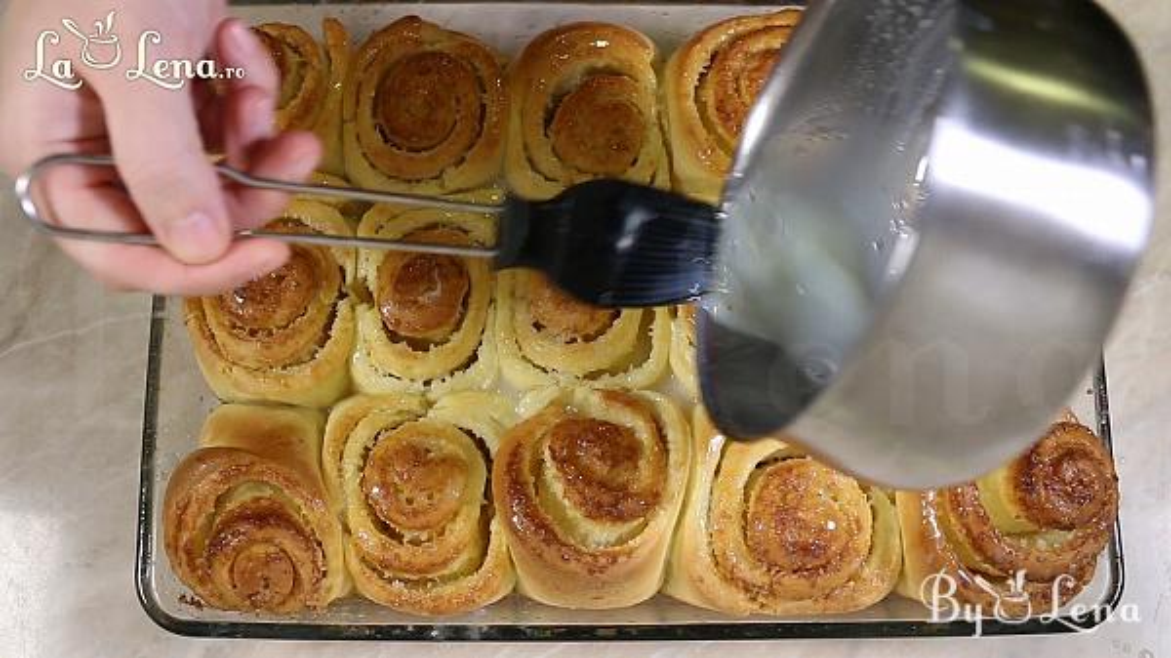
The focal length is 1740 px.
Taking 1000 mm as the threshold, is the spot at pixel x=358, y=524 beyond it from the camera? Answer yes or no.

No.

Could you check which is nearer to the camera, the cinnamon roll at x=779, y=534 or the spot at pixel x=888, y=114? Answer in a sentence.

Weighing the cinnamon roll at x=779, y=534 against the spot at pixel x=888, y=114 for camera distance, the nearer is the spot at pixel x=888, y=114.

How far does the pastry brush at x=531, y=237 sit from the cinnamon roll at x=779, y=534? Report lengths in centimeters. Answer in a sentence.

A string stretched from the cinnamon roll at x=779, y=534 to the pastry brush at x=531, y=237 would measure 13.6 cm.

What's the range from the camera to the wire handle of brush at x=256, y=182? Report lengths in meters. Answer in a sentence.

Looking through the camera, the wire handle of brush at x=256, y=182 is about 0.490 m away.

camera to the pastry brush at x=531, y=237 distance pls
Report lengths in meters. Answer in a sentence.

The camera is separated from the pastry brush at x=531, y=237 by 0.527 m.

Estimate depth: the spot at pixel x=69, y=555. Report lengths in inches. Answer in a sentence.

The spot at pixel x=69, y=555 has a depth from the camera of 25.3 in.

